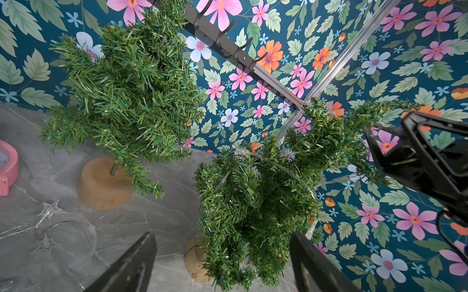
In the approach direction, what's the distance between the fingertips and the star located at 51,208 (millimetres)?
The star located at 51,208: 159 mm.
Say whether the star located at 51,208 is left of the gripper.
yes
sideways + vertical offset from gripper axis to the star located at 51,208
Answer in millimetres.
Go 323 mm to the left and 143 mm down.
